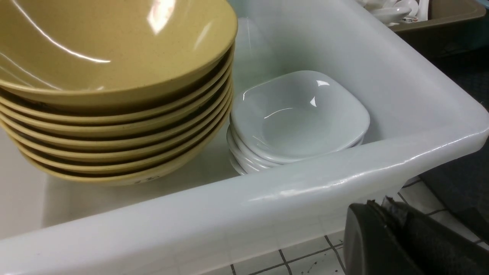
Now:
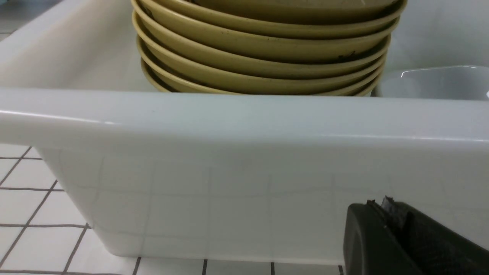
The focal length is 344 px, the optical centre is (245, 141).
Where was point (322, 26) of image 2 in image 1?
[164, 106]
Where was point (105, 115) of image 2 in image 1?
[7, 266]
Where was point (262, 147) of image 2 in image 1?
[128, 255]
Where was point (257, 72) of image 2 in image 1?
[124, 147]
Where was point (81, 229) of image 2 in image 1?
out of view
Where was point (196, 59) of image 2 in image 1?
[68, 148]
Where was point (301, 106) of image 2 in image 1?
[150, 211]
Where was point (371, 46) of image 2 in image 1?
[210, 99]
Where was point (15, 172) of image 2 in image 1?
out of view
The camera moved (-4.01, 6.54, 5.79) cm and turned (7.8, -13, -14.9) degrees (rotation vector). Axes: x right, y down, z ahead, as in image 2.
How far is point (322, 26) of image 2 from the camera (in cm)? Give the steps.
In image 1: (164, 106)
Lens distortion: small
With the camera's turn undone = (164, 106) rotated by (-7.8, 13, 14.9) degrees = (248, 144)
Shift in y = 144 - 26 = 118 px
Pixels from centre = 144 - 141 = 3 px
Depth = (focal length * move down - pixels from centre * move ahead) / shift = (344 * 6.54 - 3 * 5.79) / 118 = (2249.76 - 17.37) / 118 = 2232.39 / 118 = 18.9 cm
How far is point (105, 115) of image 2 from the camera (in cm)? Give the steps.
In image 1: (7, 266)
Lens distortion: small
With the camera's turn undone = (7, 266) rotated by (-7.8, 13, 14.9) degrees = (74, 250)
Shift in y = 250 - 115 = 135 px
Pixels from centre = 250 - 141 = 109 px
Depth = (focal length * move down - pixels from centre * move ahead) / shift = (344 * 6.54 - 109 * 5.79) / 135 = (2249.76 - 631.11) / 135 = 1618.65 / 135 = 12.0 cm
